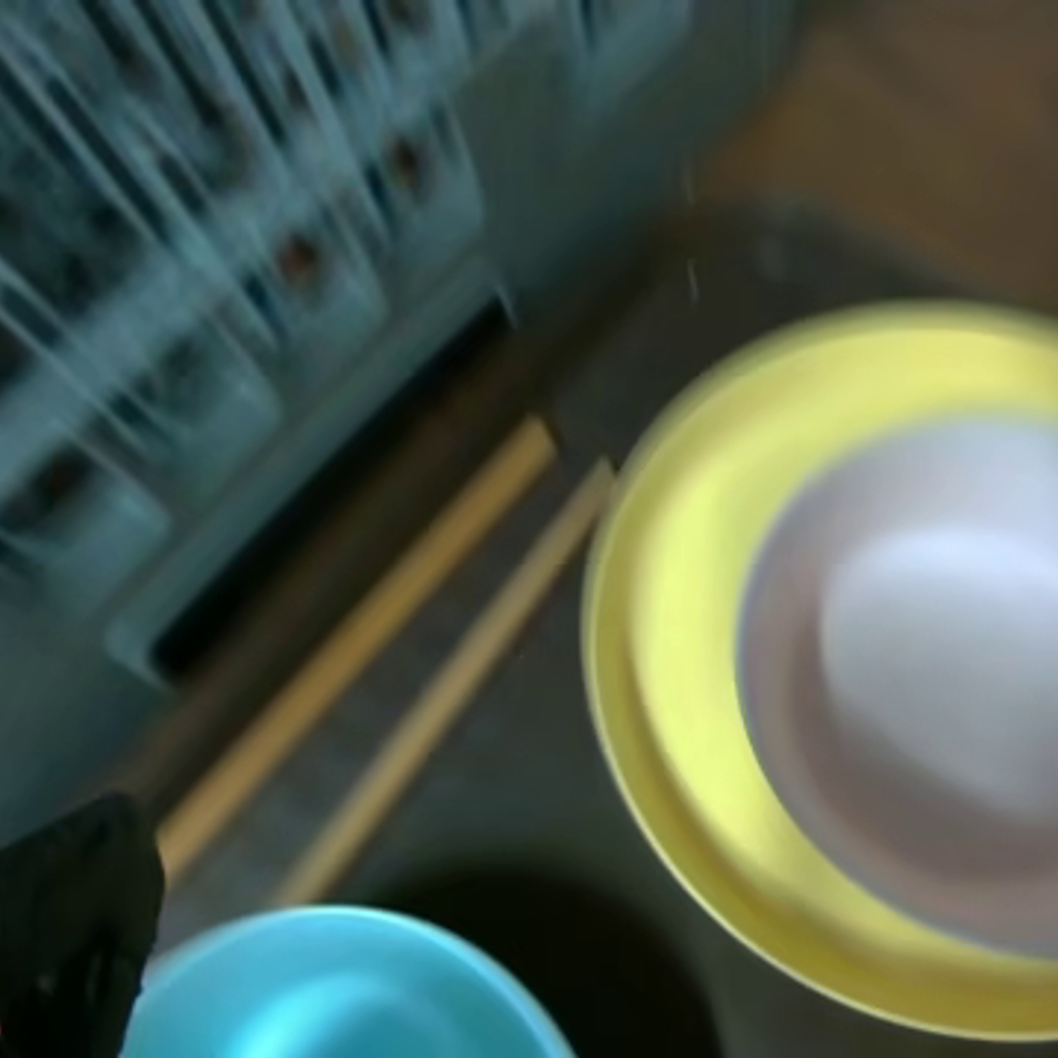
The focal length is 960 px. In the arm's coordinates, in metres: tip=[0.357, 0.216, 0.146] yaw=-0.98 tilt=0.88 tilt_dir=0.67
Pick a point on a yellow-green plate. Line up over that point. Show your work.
Yellow-green plate: pixel (868, 371)
Spot straight below the gripper: (674, 939)
Offset right in the picture ~ 0.061 m
Offset up in the picture ~ 0.152 m
Picture right, in the arm's axes = (cos(yaw), sin(yaw)) = (cos(-0.98), sin(-0.98)) = (0.557, -0.830)
Picture up, in the arm's axes = (-sin(yaw), cos(yaw)) = (0.830, 0.557)
Move = offset right * picture right + offset up * picture up = 0.061 * (0.557, -0.830) + 0.152 * (0.830, 0.557) = (0.160, 0.034) m
Target = tip + move = (0.357, 0.216) + (0.160, 0.034) = (0.517, 0.250) m
Length of the move = sqrt(0.160**2 + 0.034**2) = 0.164 m
Lined up already (within 0.02 m)? 0.164 >= 0.02, so no
